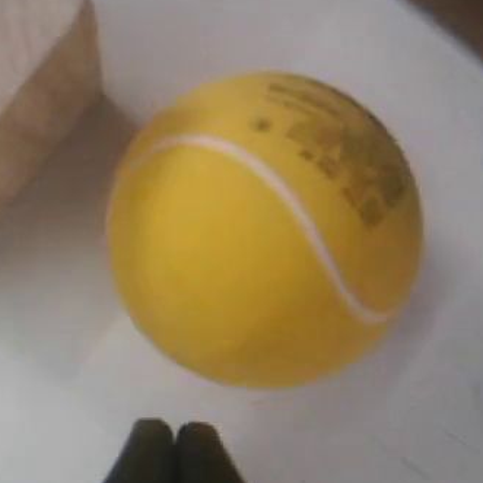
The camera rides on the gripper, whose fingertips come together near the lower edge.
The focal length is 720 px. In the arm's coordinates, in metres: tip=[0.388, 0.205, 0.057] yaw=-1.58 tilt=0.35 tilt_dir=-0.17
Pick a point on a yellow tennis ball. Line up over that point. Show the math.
Yellow tennis ball: pixel (264, 229)
Where the gripper would land: (156, 418)
Error right in the picture: about 0.013 m
Error up in the picture: about 0.041 m
Picture right, in the arm's axes = (cos(yaw), sin(yaw)) = (cos(-1.58), sin(-1.58)) = (-0.009, -1.000)
Picture up, in the arm's axes = (-sin(yaw), cos(yaw)) = (1.000, -0.009)
Move = error right * picture right + error up * picture up = 0.013 * (-0.009, -1.000) + 0.041 * (1.000, -0.009) = (0.041, -0.013) m
New position = tip + move = (0.388, 0.205) + (0.041, -0.013) = (0.429, 0.192) m
Distance to move = sqrt(0.041^2 + (-0.013)^2) = 0.043 m
Lined up before the move (within 0.02 m)? 0.043 >= 0.02, so no
